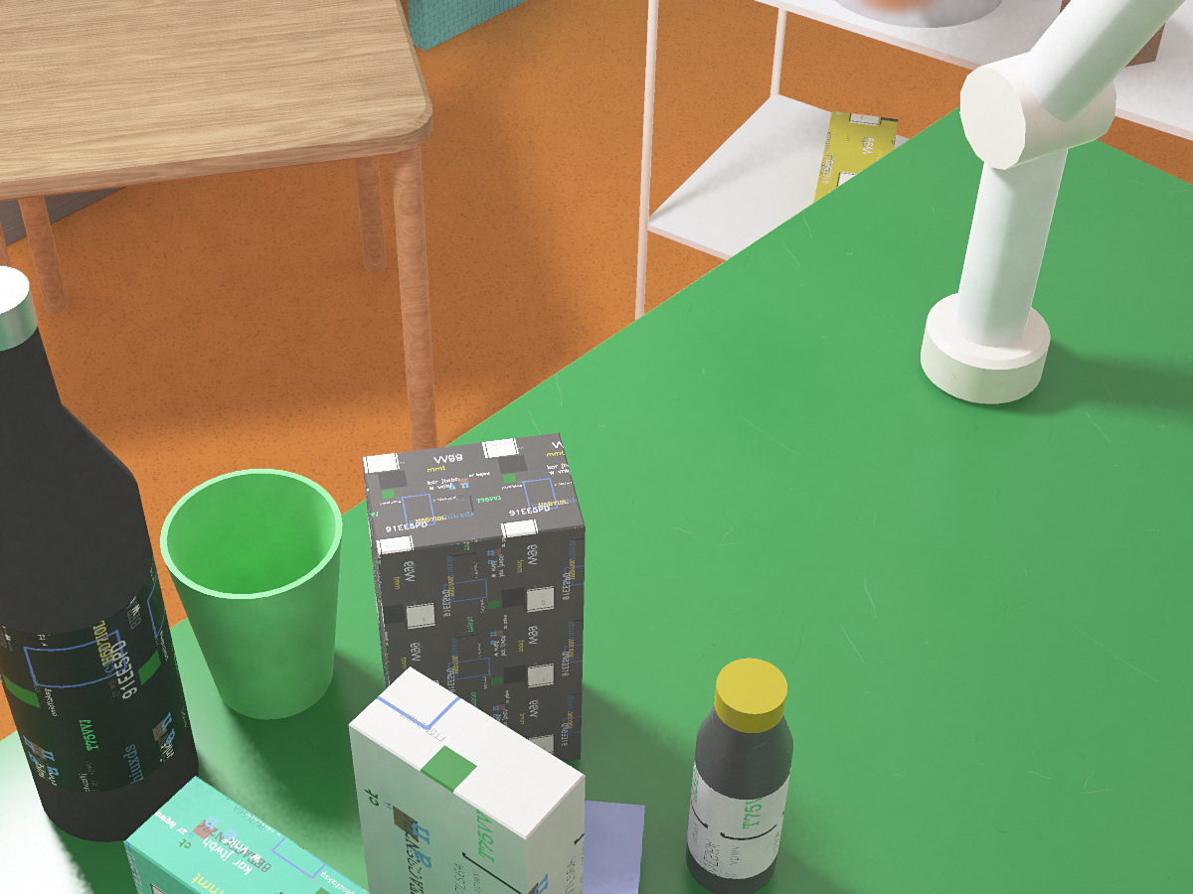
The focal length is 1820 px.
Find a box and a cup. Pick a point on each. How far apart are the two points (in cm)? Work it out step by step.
Box: pixel (484, 579), depth ≈ 79.2 cm
Cup: pixel (253, 554), depth ≈ 91.7 cm
Gap across the image ≈ 12.4 cm
Depth gap = 91.7 - 79.2 = 12.5 cm
Distance = sqrt(gap across the image^2 + depth gap^2) = sqrt(12.4^2 + 12.5^2) = 17.6 cm
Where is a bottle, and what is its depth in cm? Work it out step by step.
Location: (740, 780)
Edge pixels: (693, 771), (789, 781)
Span in the image = sqrt((789 - 693)^2 + (781 - 771)^2) = 97 px
Actual span ≈ 4.2 cm
Distance = focal length * actual span / span in the image = 1820 * 4.2 / 97 = 78.8 cm
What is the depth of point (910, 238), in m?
1.207
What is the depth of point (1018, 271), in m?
1.036
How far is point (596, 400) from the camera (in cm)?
108.6
